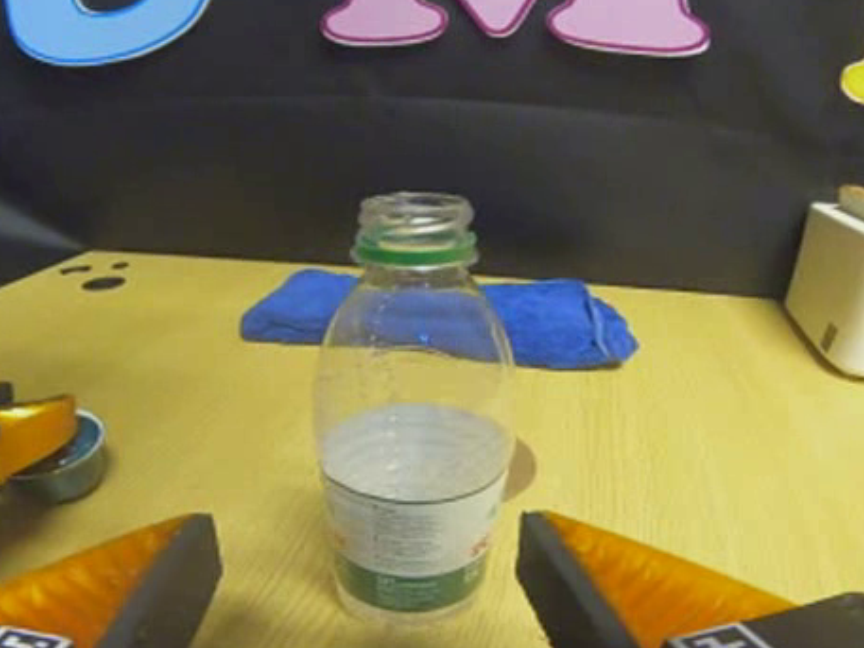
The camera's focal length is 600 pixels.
<question>Of the left or right border of the picture, which does the blue cloth located at (570, 333) sit nearer to?</question>
<answer>right</answer>
<question>Which way should the gripper drift, right or left, to bump into the blue cloth located at (570, 333)?</question>
<answer>right</answer>
